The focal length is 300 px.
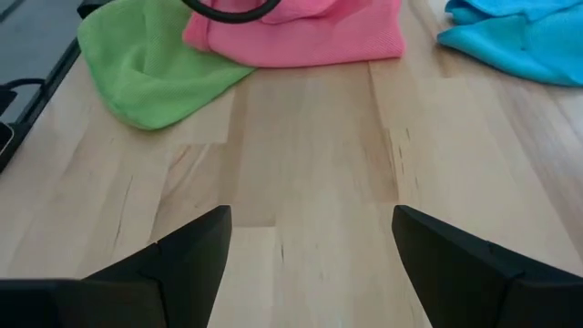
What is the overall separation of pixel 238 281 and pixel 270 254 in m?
0.027

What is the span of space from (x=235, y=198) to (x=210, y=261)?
14.7 cm

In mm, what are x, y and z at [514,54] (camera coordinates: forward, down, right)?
(294, -112, 226)

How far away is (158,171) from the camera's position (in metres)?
0.247

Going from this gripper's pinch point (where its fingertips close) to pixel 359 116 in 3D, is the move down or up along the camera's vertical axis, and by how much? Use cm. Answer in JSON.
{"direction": "up", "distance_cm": 6.4}

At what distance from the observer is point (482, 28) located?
0.304 m

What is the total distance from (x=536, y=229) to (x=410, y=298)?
106 mm

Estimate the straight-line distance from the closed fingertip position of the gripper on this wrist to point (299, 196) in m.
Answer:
0.119

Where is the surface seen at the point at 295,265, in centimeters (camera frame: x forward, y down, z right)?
(19.9, 6.7, 0.4)

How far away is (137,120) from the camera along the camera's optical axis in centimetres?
26.8

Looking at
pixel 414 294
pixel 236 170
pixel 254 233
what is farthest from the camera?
pixel 236 170

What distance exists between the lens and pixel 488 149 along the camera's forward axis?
0.801ft

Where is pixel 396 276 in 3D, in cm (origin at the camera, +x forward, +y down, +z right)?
(19.2, 7.2, 7.0)

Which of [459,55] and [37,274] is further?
[459,55]

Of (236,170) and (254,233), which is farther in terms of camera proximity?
(236,170)

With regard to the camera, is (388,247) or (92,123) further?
(92,123)

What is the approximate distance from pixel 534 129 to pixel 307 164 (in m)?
0.200

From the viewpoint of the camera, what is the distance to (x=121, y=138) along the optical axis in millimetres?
270

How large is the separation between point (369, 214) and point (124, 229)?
182 mm

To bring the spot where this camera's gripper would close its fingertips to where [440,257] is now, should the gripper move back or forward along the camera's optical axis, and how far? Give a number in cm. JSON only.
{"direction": "back", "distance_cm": 2.9}

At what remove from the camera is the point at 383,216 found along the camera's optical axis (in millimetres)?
215

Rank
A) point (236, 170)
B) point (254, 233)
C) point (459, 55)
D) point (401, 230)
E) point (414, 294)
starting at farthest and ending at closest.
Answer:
point (459, 55)
point (236, 170)
point (254, 233)
point (414, 294)
point (401, 230)

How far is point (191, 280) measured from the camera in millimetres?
72

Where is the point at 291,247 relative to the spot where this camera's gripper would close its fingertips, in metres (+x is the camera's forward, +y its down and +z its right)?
(0.097, 0.038, -0.009)

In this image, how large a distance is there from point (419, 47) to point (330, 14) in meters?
0.107

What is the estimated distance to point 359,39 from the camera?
1.009 ft

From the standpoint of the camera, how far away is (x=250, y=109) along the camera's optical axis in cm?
28.2
